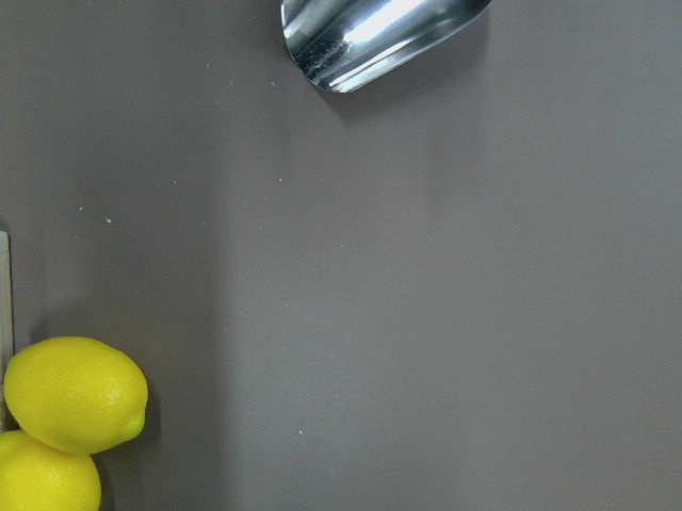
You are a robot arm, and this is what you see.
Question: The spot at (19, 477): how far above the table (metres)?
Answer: 0.058

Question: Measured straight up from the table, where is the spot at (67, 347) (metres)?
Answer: 0.037

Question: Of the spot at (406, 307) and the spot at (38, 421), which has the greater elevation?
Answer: spot at (38, 421)

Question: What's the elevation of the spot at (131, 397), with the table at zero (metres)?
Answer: 0.042

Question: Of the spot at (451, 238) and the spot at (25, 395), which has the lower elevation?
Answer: spot at (451, 238)

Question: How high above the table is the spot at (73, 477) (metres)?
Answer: 0.043

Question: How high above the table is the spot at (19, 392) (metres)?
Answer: 0.052

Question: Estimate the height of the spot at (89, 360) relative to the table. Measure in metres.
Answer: 0.043

